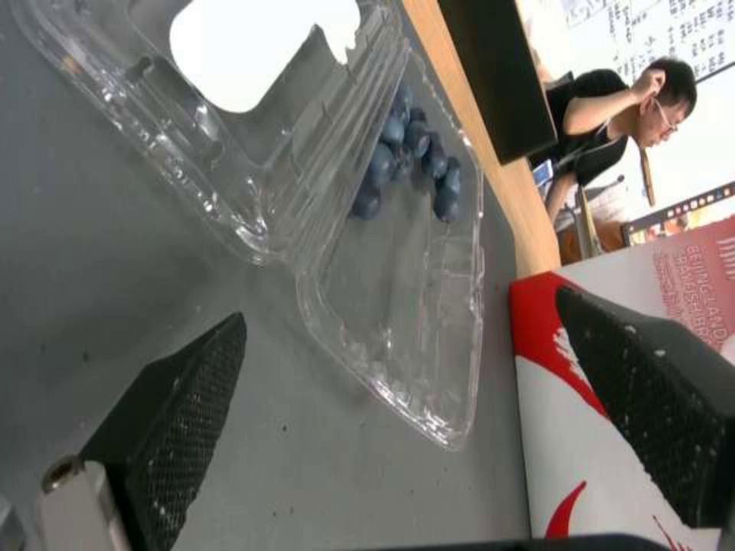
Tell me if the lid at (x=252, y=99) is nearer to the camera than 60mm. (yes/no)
no
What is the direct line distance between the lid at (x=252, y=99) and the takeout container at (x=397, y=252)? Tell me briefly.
Estimated: 135mm.
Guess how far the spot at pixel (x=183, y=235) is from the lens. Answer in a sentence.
It's about 136mm away.
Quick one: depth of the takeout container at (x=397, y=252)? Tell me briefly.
255mm, roughly.
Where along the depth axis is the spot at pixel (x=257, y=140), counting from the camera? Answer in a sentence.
I'd estimate 174mm.
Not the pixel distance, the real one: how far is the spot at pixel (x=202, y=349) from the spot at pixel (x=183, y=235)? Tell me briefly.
~52mm
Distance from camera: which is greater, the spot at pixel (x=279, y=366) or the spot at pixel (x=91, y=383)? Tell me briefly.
The spot at pixel (x=279, y=366), I'd say.
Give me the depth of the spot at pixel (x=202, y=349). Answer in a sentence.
It's 98mm away.
